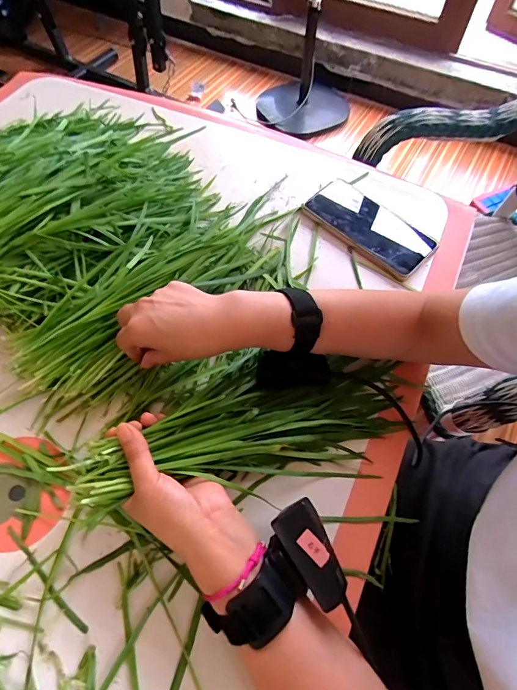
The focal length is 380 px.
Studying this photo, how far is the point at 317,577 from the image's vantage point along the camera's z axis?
0.880 ft

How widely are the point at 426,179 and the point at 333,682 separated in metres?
2.097

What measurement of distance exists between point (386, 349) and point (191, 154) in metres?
0.420

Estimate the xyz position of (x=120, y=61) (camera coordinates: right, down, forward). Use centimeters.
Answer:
(-80.2, -164.1, 219.9)

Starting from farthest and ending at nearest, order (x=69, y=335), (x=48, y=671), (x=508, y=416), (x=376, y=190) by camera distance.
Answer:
(x=508, y=416), (x=376, y=190), (x=69, y=335), (x=48, y=671)

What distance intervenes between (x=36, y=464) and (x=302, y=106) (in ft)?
7.137

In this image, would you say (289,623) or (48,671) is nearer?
(289,623)

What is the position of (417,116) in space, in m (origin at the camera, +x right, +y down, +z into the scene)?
(0.310, -0.444, 0.738)

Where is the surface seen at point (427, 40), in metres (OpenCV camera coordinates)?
(0.752, -1.355, 1.689)

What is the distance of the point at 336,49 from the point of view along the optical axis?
6.241 ft

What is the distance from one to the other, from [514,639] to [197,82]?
2592 millimetres

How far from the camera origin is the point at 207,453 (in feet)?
1.040

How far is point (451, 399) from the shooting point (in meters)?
0.743

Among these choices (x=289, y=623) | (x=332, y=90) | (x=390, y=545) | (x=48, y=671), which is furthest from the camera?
(x=332, y=90)

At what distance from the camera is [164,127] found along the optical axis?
1.964ft

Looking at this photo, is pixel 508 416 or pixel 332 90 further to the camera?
pixel 332 90

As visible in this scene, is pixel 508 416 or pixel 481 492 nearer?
pixel 481 492

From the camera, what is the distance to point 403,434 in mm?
374

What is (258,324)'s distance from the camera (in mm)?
323

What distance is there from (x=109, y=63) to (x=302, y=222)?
2481 millimetres

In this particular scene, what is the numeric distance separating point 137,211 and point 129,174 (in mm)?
67

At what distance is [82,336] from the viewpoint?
378mm

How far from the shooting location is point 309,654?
0.821 ft
